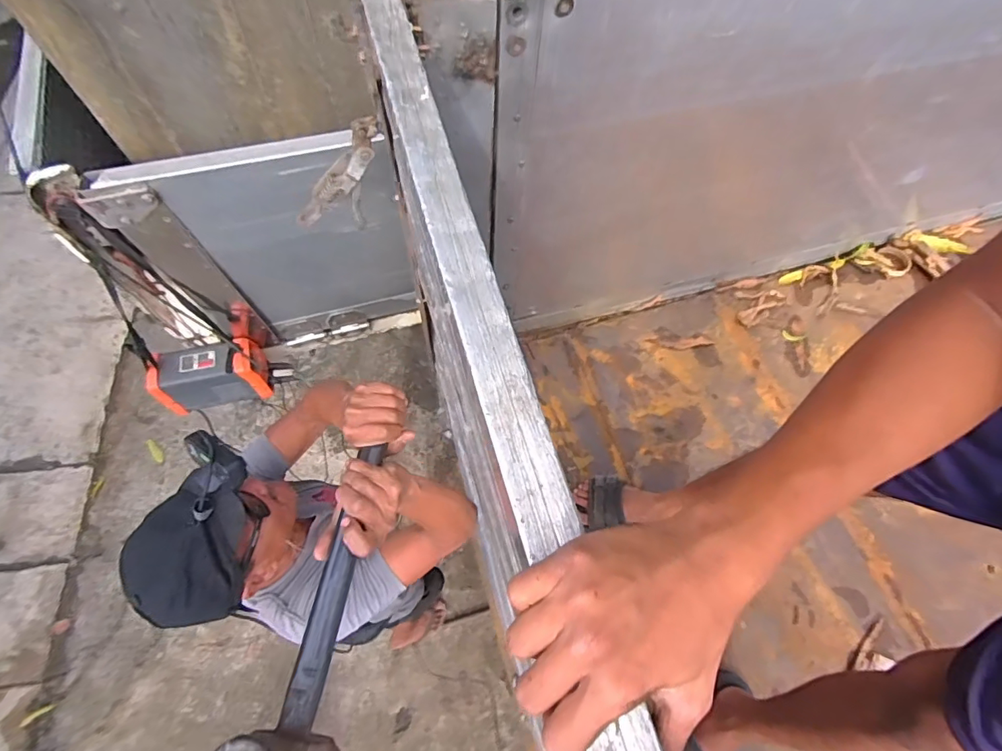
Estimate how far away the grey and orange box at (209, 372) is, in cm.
124.0
